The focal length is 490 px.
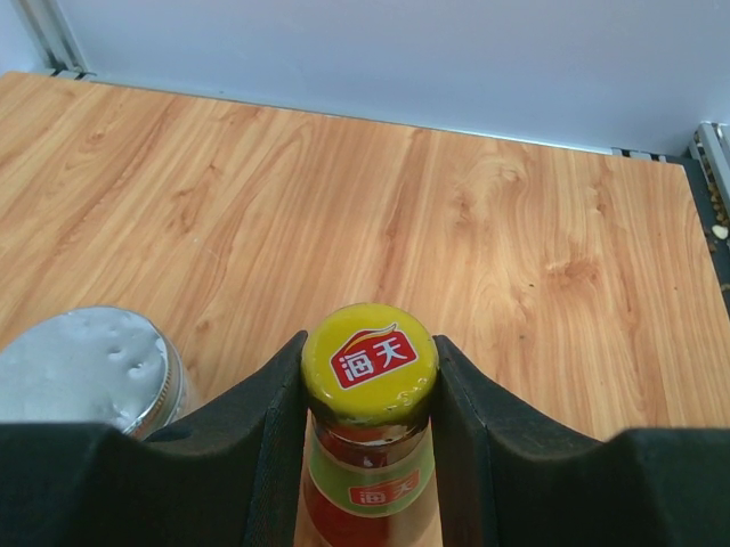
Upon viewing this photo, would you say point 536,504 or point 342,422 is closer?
point 536,504

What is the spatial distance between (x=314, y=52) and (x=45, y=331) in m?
0.458

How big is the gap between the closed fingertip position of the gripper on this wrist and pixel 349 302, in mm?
208

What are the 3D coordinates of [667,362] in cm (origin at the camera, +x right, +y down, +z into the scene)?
(20.7, 6.1, 32.6)

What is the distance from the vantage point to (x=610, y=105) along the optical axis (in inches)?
20.14

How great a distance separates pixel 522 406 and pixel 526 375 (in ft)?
0.809

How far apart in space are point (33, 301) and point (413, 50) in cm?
41.4

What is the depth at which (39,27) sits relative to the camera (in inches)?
22.09

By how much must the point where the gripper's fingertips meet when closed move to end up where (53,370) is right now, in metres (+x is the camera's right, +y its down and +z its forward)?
(-0.102, 0.010, 0.006)

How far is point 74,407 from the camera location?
0.148m

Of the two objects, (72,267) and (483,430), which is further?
(72,267)

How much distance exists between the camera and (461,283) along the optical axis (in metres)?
0.369

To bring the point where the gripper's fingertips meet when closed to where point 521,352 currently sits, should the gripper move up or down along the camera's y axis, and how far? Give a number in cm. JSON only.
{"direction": "down", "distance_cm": 3.4}

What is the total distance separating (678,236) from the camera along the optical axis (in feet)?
1.312

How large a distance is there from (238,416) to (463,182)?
0.385 meters

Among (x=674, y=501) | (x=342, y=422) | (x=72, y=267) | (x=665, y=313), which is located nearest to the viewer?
(x=674, y=501)

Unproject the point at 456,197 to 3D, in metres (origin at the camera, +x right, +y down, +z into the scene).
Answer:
(0.080, -0.066, 0.427)

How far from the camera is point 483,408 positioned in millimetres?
89

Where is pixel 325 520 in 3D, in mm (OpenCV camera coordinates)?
(-11, 72, 143)

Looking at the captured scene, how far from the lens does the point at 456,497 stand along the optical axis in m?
0.101

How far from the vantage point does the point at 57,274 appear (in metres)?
0.370

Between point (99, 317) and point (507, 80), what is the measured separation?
47.5 centimetres

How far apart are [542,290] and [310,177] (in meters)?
0.219

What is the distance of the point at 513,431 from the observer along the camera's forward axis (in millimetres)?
76

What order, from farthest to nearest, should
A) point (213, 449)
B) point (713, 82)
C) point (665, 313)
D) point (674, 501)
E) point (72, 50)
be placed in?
point (72, 50) > point (713, 82) > point (665, 313) > point (213, 449) > point (674, 501)

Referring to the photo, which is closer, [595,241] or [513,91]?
[595,241]

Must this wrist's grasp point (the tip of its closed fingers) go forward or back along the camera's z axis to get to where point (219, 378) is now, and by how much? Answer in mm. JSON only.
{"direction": "forward", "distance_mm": 169}
